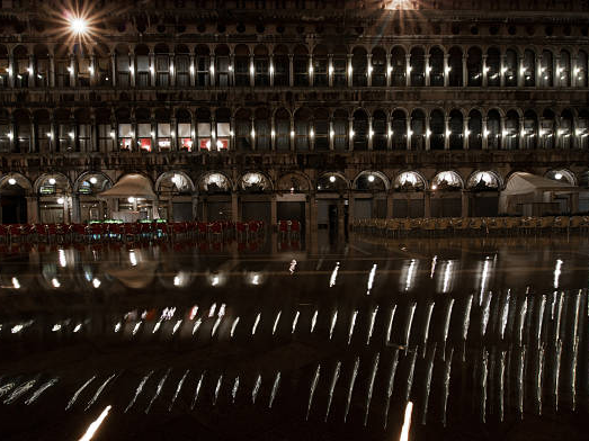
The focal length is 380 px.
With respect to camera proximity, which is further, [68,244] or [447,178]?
[447,178]

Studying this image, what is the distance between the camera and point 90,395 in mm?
3475

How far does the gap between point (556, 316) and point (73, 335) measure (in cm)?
708

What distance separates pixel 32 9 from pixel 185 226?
19.3m

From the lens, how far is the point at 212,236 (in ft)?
67.9

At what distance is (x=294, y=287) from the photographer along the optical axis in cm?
794

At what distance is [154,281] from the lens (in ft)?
27.9

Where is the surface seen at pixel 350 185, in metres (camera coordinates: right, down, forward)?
(3.95, -2.50, 26.61)

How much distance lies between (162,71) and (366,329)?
26109mm

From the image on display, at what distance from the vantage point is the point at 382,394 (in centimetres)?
353

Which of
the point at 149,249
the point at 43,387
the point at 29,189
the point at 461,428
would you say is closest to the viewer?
the point at 461,428

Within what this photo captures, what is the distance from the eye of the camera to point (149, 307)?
6.37 m

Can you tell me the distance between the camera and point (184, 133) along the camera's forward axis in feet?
88.3

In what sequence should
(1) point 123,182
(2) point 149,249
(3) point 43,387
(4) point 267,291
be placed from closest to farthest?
(3) point 43,387 < (4) point 267,291 < (2) point 149,249 < (1) point 123,182

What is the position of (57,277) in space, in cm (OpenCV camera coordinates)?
(-584, 140, 912)

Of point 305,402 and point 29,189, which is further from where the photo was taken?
point 29,189

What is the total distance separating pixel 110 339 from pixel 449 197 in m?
28.2

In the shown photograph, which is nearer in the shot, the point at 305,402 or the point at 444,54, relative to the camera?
the point at 305,402

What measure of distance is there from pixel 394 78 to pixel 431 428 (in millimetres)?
28111

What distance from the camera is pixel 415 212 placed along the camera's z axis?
29.4m

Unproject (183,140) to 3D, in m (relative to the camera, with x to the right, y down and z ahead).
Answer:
(-8.02, -5.78, 26.79)

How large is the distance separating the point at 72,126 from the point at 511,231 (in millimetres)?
28317

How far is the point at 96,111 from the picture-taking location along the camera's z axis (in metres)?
25.5
